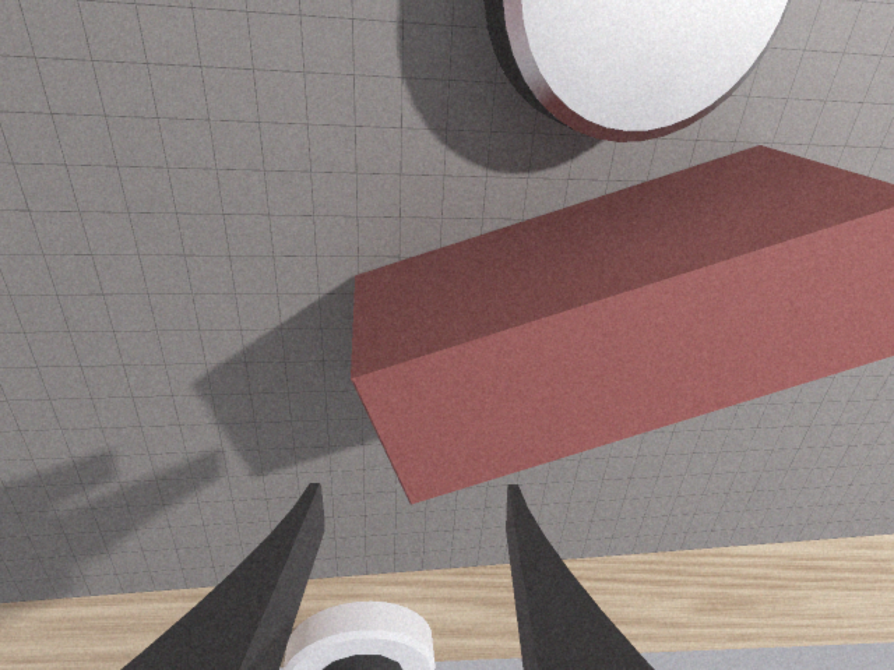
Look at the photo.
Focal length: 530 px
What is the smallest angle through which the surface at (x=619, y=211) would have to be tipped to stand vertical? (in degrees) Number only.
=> 0
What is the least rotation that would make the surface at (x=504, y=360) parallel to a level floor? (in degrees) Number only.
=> 0
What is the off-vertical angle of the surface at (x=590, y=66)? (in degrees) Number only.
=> 90
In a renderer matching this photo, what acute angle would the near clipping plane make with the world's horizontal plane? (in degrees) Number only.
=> 31
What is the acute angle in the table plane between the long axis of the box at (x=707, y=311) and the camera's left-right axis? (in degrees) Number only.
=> 16
